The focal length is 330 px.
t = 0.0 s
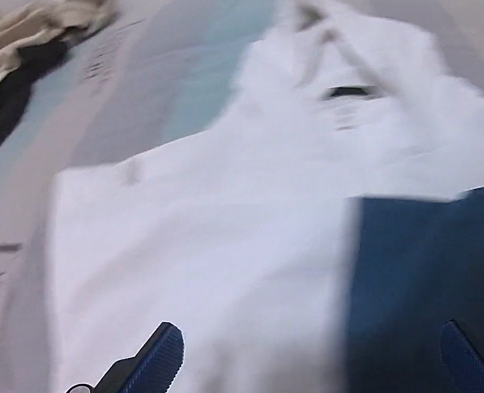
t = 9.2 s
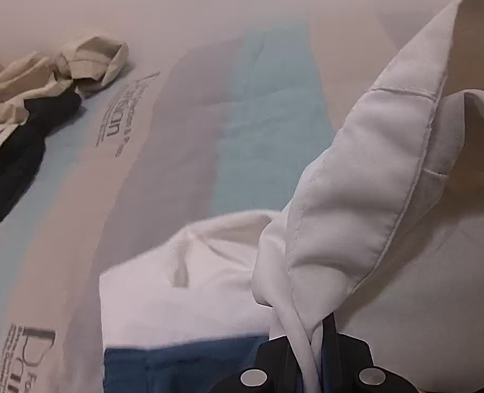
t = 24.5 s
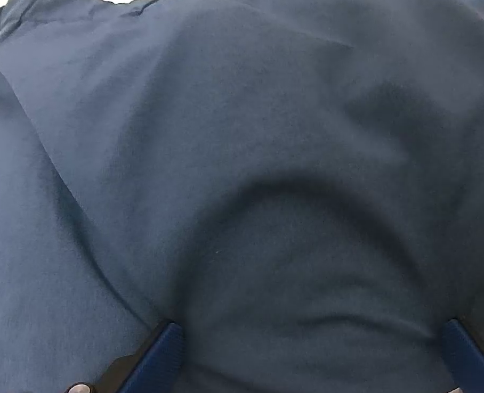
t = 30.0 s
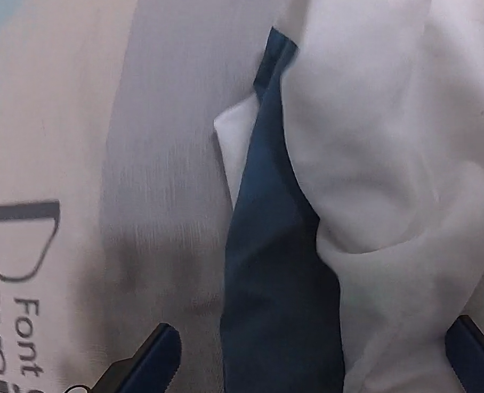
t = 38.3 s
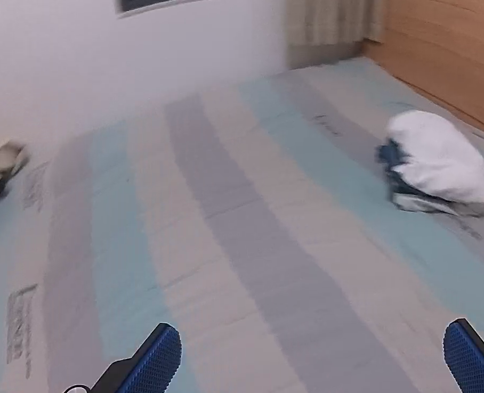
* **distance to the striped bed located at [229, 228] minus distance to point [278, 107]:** -42.9 cm
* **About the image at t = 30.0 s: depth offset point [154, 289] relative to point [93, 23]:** -7.7 cm
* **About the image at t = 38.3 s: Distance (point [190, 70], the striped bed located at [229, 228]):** 78.9 cm
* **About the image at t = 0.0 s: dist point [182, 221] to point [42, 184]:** 27.5 cm
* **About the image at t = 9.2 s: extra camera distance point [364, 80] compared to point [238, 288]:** 23.3 cm
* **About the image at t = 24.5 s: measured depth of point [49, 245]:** 11.8 cm
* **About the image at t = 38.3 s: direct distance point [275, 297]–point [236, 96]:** 88.0 cm
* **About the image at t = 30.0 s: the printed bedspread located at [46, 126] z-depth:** 19.3 cm
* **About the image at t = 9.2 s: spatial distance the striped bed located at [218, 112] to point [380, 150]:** 43.0 cm
